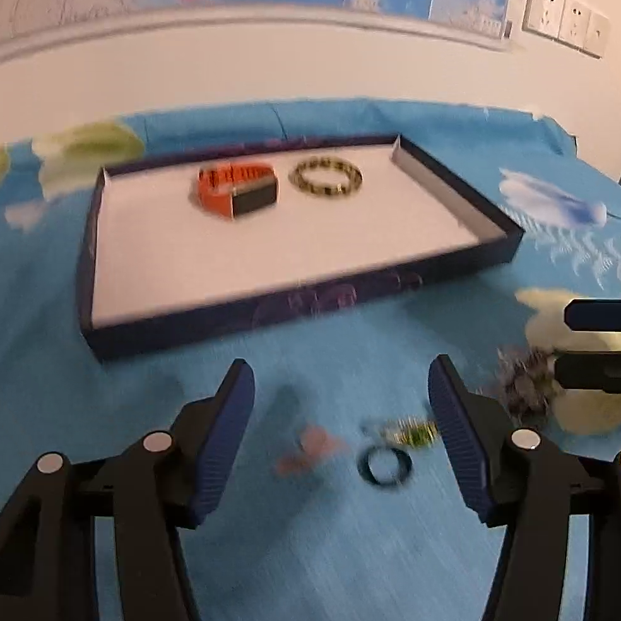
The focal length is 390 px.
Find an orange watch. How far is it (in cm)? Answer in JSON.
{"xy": [233, 190], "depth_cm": 27.4}
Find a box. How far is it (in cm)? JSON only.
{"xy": [170, 273], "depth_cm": 23.3}
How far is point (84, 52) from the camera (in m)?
0.278
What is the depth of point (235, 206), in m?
0.280
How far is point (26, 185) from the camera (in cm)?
29.9
